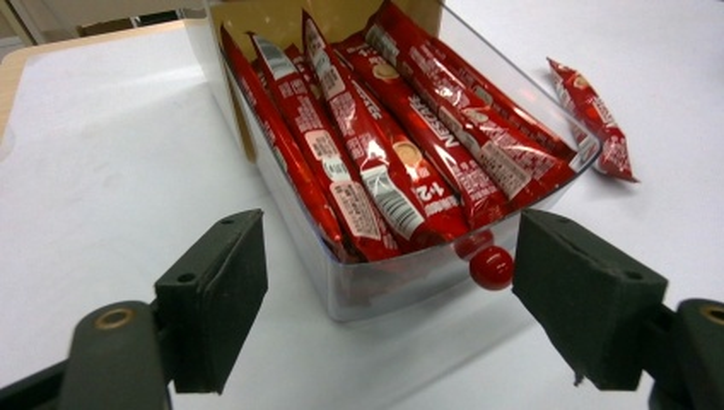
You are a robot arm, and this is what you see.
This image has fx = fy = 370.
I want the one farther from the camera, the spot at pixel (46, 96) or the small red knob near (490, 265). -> the spot at pixel (46, 96)
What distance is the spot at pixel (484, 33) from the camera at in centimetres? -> approx. 37.4cm
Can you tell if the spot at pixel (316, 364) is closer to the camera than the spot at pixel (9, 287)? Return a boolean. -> true
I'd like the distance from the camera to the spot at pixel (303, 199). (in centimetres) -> approx. 13.2cm
